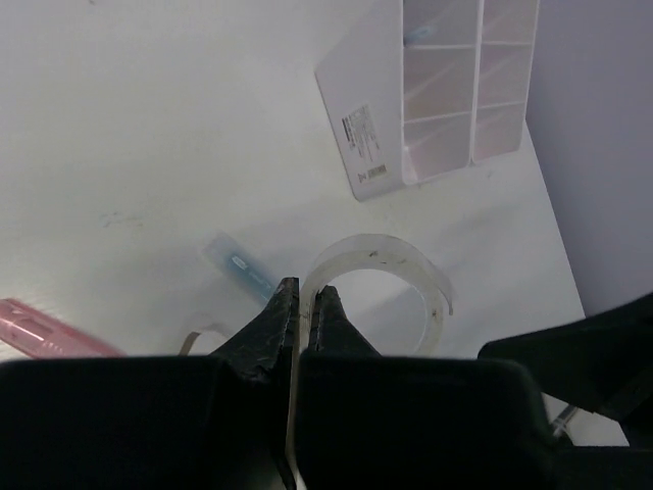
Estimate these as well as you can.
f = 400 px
1. What is the depth value of the divided translucent container at x=449, y=92 in cm? Digits only.
37.8
2. Tell which is farther away: the surface at x=385, y=15 or the surface at x=604, y=233.
surface at x=604, y=233
3. Can you measure the divided translucent container at x=449, y=92 to the surface at x=579, y=435 in cm? Digits only.
48.4
4. How far is the surface at x=385, y=15 from the surface at x=177, y=250 in cm? Digits only.
23.5
